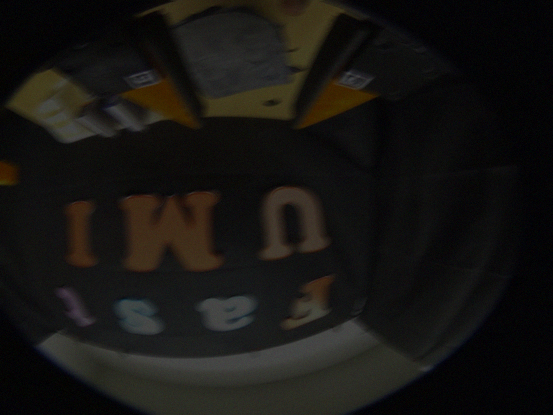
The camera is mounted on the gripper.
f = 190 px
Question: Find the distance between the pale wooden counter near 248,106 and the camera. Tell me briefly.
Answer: Estimated at 26.3 in.

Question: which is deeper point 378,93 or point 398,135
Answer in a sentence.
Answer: Point 398,135 lies farther out.

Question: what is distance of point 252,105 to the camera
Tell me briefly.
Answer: Around 26.1 in.

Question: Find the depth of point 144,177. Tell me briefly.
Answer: Roughly 22.2 in from the viewpoint.

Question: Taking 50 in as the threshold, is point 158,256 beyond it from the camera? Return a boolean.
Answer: False

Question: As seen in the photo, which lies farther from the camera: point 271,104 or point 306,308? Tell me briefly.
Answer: Point 306,308, I'd say.

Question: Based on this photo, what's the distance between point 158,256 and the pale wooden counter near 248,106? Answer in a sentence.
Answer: That's roughly 31.0 in.

